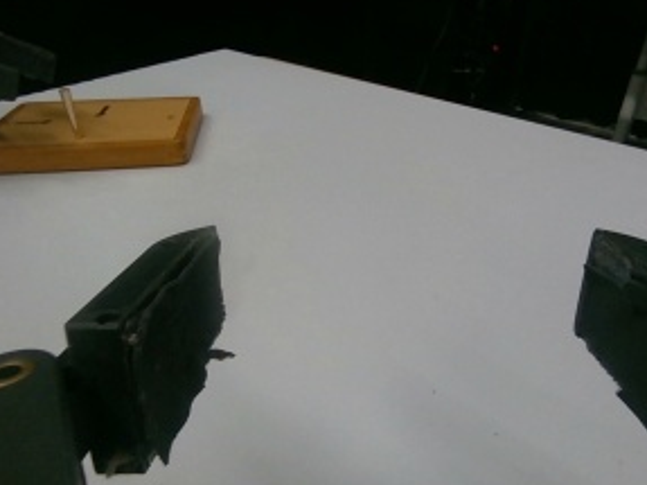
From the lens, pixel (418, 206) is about 35 cm away.
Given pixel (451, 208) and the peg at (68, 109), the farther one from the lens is the peg at (68, 109).
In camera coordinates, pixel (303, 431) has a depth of 20 cm.
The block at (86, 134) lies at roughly 42 cm from the camera.
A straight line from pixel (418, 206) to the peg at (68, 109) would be 30 cm long.
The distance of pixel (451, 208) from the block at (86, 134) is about 30 cm.
